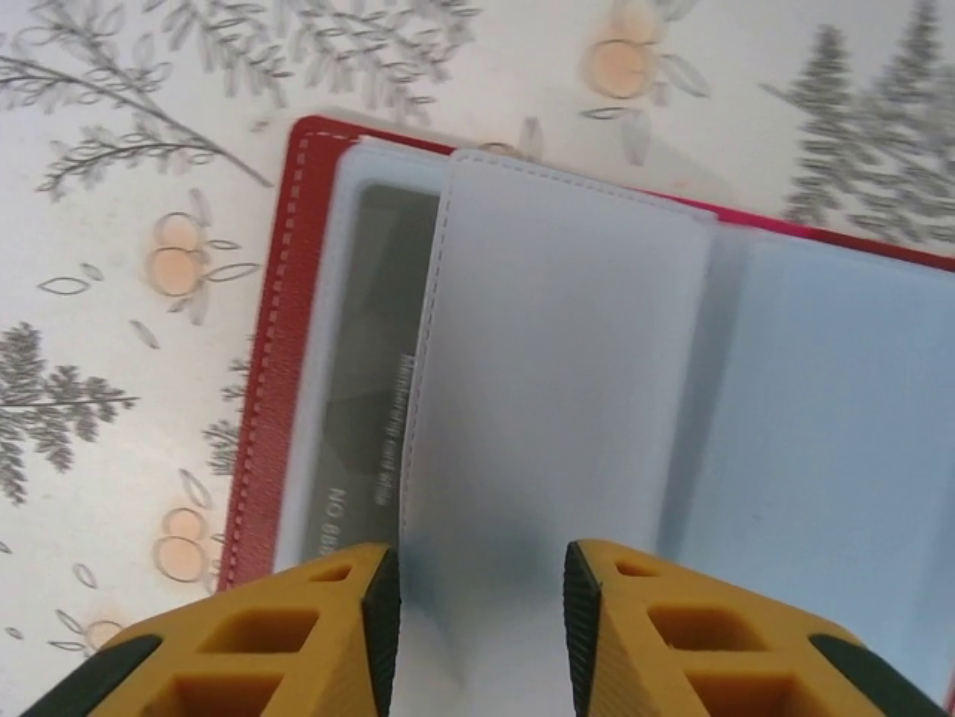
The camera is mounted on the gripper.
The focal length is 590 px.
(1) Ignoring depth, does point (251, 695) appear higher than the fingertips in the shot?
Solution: No.
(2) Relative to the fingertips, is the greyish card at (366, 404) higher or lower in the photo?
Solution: In the photo, the greyish card at (366, 404) appears higher than the fingertips.
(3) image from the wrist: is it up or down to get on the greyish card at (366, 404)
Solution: Go up.
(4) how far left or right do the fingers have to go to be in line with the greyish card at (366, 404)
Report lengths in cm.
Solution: 2.3 cm to the left or so.
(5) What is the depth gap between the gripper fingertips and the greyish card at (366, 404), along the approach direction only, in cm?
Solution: 3.0 cm more.
